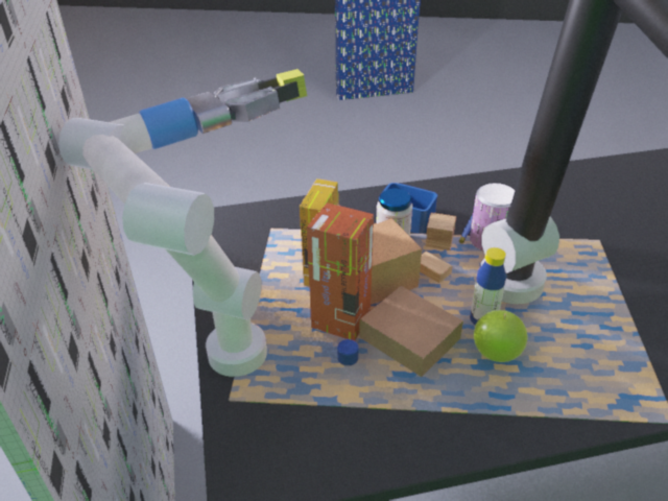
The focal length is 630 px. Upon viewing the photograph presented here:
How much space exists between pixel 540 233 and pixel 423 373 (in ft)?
0.958

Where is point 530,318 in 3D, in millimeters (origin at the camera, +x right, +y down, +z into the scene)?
(326, 113, 1049)

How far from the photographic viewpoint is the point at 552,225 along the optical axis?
103.1 centimetres

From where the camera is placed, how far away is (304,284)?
1.116 m

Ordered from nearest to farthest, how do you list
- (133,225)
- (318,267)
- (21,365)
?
(21,365) → (133,225) → (318,267)

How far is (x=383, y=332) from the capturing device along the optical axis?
38.19 inches

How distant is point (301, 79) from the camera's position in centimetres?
98.1

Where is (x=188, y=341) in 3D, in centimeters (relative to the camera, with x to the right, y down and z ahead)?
(-44.7, 28.0, 194.3)

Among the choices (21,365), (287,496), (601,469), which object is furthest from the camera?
(601,469)

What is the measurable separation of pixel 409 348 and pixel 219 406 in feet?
0.957

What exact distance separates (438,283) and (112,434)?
59.1cm

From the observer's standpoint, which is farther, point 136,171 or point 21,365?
point 136,171

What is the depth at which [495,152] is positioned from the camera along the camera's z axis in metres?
2.813

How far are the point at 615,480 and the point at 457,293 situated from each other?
83.3cm

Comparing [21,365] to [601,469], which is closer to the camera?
[21,365]

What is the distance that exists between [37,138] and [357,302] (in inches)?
19.53

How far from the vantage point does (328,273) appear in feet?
3.104

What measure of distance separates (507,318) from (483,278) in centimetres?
7.3

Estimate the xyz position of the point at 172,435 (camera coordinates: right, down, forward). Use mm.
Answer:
(-426, 489, 1670)

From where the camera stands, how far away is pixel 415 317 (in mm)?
994

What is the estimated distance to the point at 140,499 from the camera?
43.90 inches

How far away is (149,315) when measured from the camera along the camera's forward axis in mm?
2033
